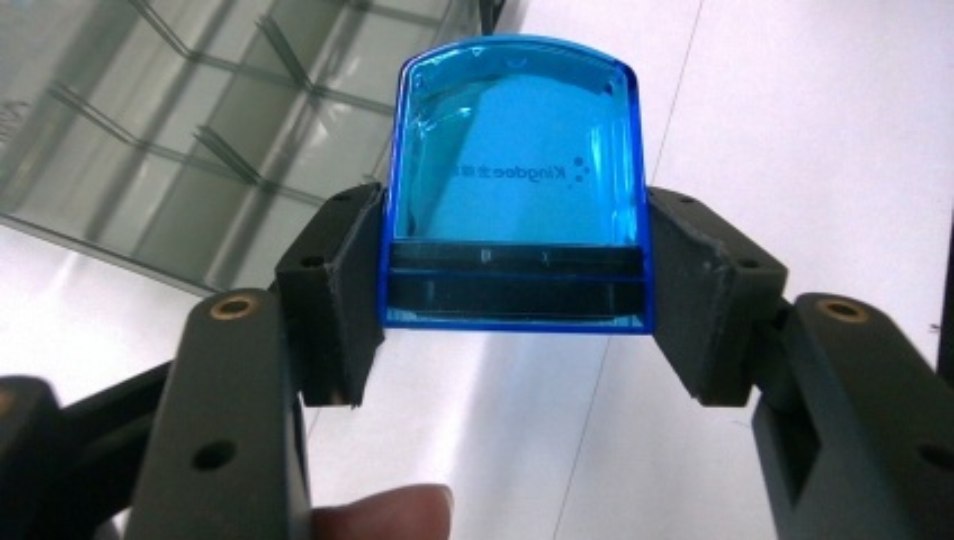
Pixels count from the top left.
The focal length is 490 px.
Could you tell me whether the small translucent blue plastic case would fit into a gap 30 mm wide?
no
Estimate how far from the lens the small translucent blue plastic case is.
It's 94 mm away.
